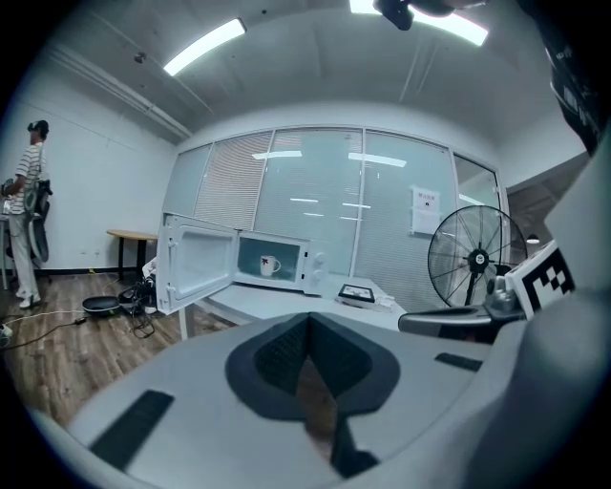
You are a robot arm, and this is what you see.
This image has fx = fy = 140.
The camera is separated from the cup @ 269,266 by 68 cm.
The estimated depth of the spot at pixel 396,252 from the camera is 122 cm.
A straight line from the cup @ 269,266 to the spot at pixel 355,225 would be 94 cm long.
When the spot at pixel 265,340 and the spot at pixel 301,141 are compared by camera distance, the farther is the spot at pixel 301,141.
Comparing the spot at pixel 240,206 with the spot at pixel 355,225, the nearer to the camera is the spot at pixel 355,225.
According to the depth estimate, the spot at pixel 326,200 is 137 cm from the camera.
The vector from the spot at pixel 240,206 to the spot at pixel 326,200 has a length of 100 cm.
